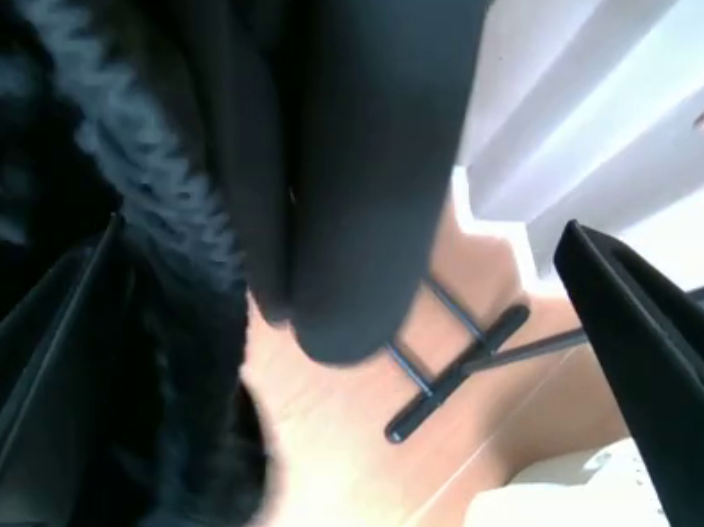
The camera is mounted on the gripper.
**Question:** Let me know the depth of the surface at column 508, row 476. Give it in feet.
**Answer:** 3.9 ft

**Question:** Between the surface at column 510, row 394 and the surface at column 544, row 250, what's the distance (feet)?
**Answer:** 1.0 ft

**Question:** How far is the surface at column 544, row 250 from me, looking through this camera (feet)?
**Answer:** 4.2 ft

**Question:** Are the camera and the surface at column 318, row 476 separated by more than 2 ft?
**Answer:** yes

